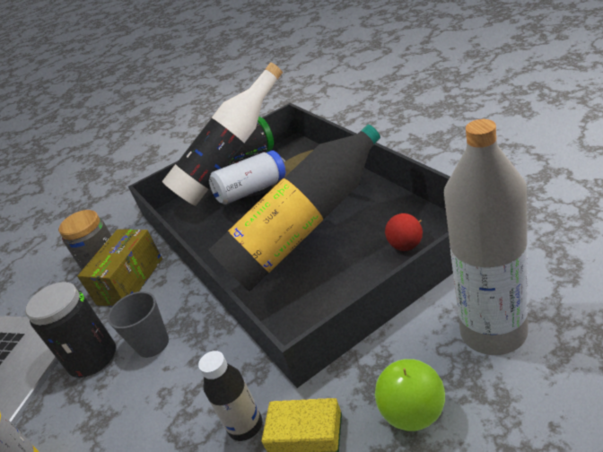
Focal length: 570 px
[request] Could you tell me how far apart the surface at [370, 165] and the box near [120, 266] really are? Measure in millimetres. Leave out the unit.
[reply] 496
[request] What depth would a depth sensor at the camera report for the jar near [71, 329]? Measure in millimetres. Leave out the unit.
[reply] 824
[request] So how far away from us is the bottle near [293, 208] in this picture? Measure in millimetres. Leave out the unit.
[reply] 836
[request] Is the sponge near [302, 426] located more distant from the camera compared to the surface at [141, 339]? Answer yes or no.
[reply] no
